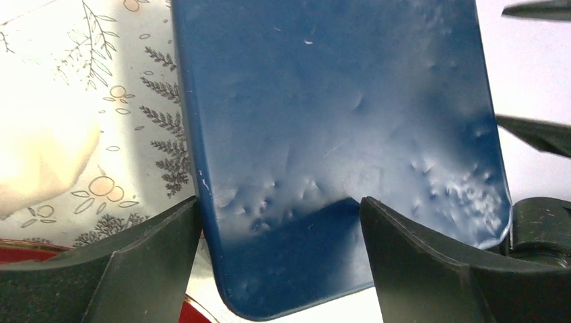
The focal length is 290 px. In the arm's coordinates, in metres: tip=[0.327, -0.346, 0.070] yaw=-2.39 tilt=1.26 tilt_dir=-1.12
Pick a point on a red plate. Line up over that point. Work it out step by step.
Red plate: at (18, 250)
Where the gripper would land: (282, 201)
Gap right in the picture: about -0.097 m
Gap up in the picture: about -0.024 m
Picture right, in the arm's axes = (cos(yaw), sin(yaw)) = (cos(-2.39), sin(-2.39)) = (-0.731, -0.683)
Picture up, in the arm's axes = (-sin(yaw), cos(yaw)) = (0.683, -0.731)
Move = gap right * picture right + gap up * picture up = -0.097 * (-0.731, -0.683) + (-0.024) * (0.683, -0.731) = (0.055, 0.084) m
Target = tip + move = (0.327, -0.346) + (0.055, 0.084) = (0.382, -0.262) m
Distance to move = sqrt(0.055^2 + 0.084^2) = 0.100 m
Lined up before the move (within 0.02 m)? 0.100 >= 0.02, so no
